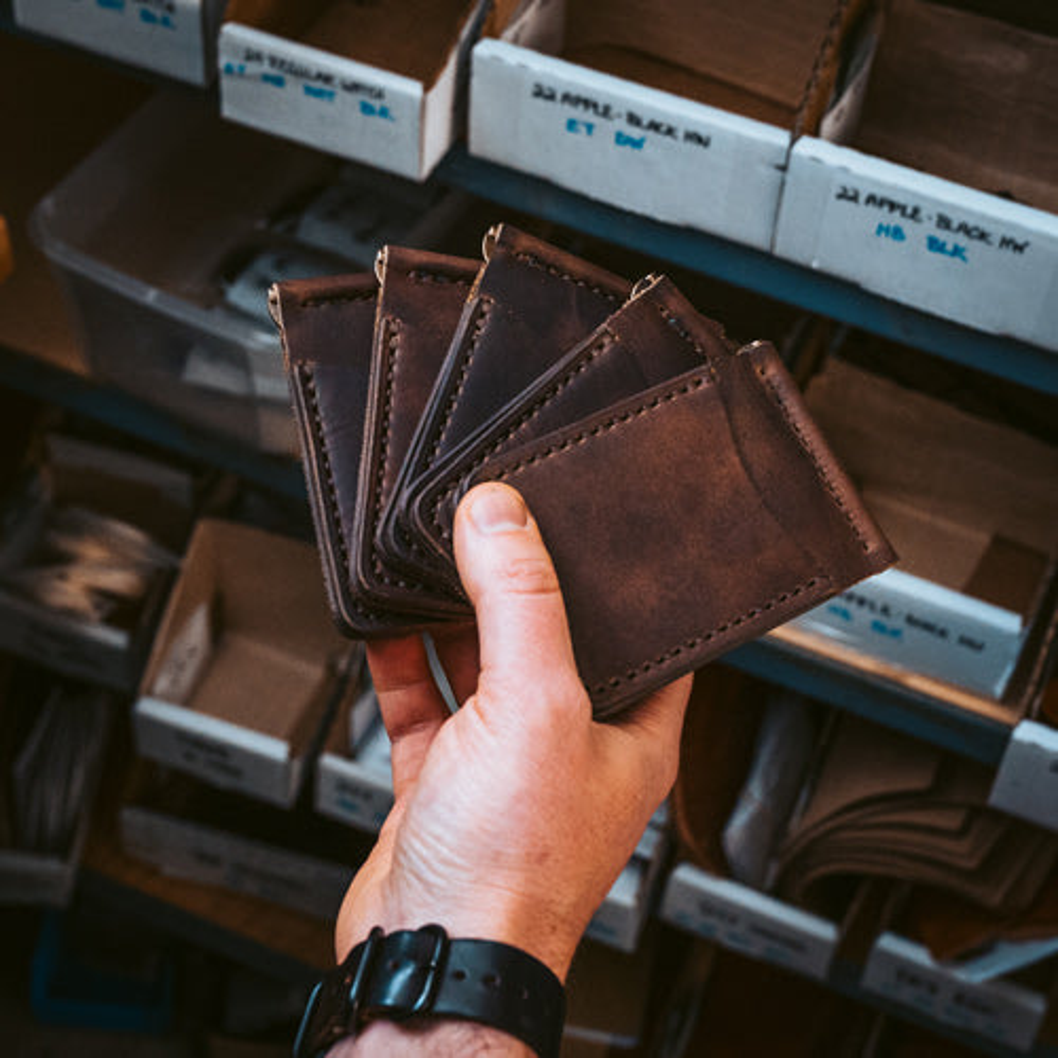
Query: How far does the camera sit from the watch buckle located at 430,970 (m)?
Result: 0.716 metres
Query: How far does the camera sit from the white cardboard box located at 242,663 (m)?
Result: 1.240 metres
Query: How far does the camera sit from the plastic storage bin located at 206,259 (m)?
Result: 1.115 metres
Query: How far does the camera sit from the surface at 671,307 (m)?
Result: 0.780 metres
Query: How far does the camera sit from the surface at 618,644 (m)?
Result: 0.746 metres
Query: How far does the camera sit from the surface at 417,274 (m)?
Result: 0.804 metres
